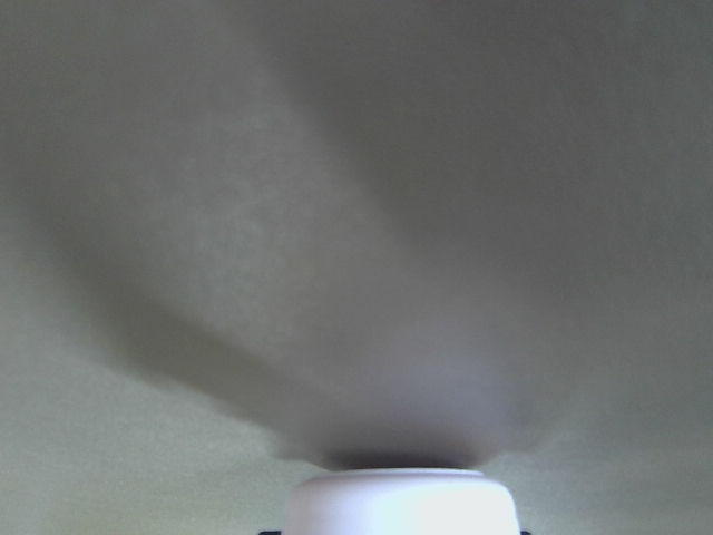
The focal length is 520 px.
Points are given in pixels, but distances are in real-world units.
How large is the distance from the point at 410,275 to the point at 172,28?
0.070 m

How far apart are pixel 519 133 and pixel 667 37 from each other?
0.077 ft

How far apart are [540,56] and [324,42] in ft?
0.099

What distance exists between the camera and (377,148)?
0.289 feet

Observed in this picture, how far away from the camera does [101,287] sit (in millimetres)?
122

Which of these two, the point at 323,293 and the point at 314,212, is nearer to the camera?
the point at 314,212

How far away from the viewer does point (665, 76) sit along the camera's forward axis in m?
0.075

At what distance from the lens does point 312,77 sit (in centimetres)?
7.6

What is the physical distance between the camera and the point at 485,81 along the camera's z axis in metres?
0.076

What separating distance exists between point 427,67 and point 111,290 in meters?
0.091

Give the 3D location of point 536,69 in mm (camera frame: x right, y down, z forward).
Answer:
(26, -29, 74)

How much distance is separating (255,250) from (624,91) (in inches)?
2.89

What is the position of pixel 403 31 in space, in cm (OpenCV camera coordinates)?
(0.6, -3.2, 7.0)

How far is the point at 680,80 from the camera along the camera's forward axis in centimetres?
7.5

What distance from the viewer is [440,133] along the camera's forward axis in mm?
85

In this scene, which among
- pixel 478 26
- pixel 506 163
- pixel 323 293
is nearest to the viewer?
pixel 478 26

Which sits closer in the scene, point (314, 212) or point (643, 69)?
point (643, 69)

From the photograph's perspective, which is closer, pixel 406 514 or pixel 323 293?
pixel 406 514

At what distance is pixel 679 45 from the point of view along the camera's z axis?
7.1cm

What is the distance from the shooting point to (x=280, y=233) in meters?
0.106

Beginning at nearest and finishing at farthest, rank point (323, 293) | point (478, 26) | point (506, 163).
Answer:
point (478, 26)
point (506, 163)
point (323, 293)

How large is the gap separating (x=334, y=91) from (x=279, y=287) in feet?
0.179

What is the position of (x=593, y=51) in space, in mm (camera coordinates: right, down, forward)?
(33, -30, 72)
